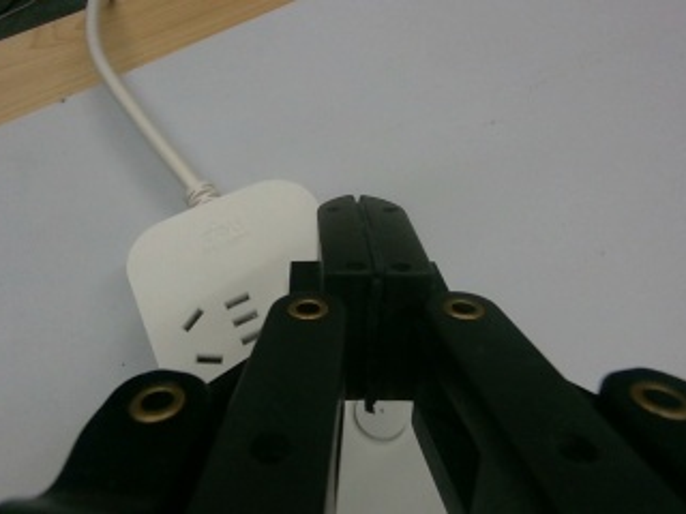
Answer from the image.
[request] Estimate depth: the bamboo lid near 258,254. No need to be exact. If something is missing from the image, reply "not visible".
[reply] not visible
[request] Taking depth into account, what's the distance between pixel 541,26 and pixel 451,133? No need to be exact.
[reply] 4 inches
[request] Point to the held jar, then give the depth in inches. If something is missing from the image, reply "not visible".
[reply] not visible
